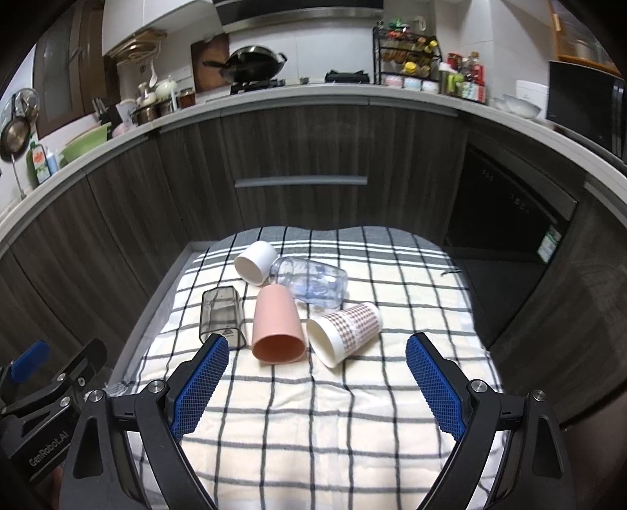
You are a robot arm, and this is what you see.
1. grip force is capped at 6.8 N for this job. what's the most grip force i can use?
6.8 N
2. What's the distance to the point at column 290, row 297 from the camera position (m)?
0.368 m
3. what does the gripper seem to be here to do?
it looks set to pick up or sort the cups lying on the checked cloth.
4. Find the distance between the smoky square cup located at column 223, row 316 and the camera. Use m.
0.386 m
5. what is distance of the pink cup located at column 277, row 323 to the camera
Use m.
0.308 m
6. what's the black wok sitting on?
a stove burner on the counter
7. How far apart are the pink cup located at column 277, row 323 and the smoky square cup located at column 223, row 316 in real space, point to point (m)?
0.134 m
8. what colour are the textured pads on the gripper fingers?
blue
